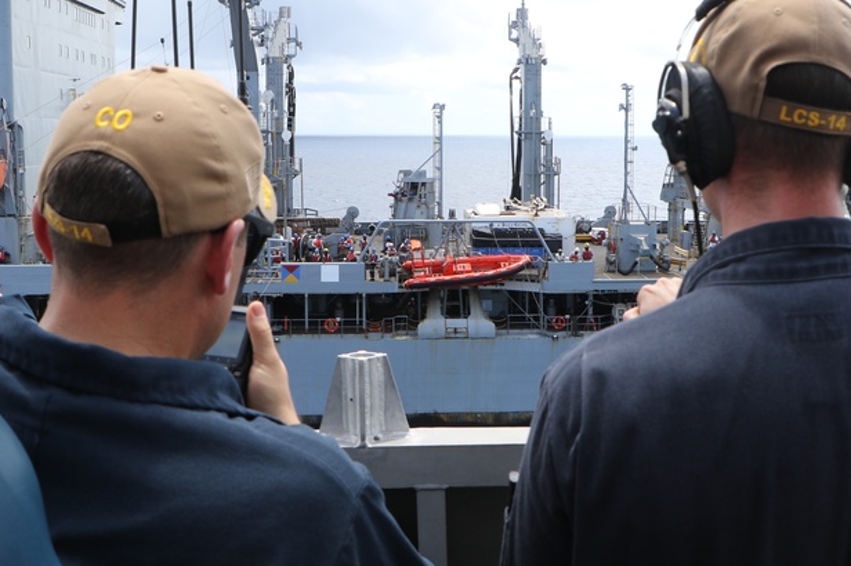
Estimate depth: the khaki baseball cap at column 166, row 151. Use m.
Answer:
roughly 1.048 m
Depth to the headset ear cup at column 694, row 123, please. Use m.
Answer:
roughly 1.139 m
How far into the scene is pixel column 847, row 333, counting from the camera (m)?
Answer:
roughly 1.061 m
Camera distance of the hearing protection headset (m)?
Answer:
roughly 1.133 m
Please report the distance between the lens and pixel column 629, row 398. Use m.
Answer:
roughly 1.049 m
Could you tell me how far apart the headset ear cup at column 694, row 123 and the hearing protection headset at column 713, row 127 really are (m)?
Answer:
roughly 0.018 m
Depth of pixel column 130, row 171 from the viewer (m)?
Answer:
roughly 1.037 m
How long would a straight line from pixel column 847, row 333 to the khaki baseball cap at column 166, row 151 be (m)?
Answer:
roughly 0.585 m
